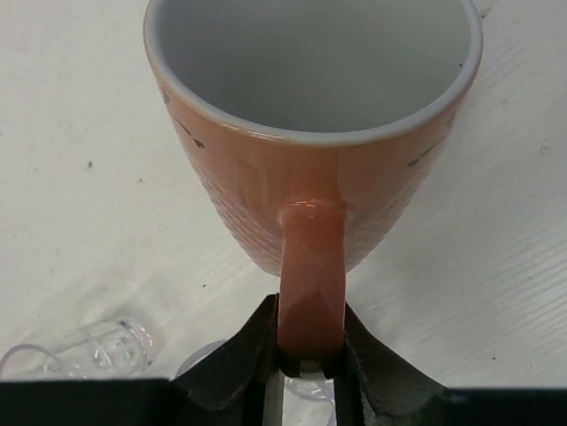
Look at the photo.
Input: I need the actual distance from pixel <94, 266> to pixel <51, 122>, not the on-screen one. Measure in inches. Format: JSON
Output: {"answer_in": 3.9}
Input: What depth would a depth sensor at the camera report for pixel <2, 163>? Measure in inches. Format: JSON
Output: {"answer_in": 13.5}
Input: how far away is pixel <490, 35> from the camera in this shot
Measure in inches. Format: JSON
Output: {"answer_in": 8.6}
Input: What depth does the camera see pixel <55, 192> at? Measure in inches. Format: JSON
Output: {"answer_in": 12.9}
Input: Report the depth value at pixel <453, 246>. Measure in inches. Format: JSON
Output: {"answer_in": 9.2}
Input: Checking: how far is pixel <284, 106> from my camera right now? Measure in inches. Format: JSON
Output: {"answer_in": 6.1}
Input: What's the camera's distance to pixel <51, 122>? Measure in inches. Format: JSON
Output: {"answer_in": 12.7}
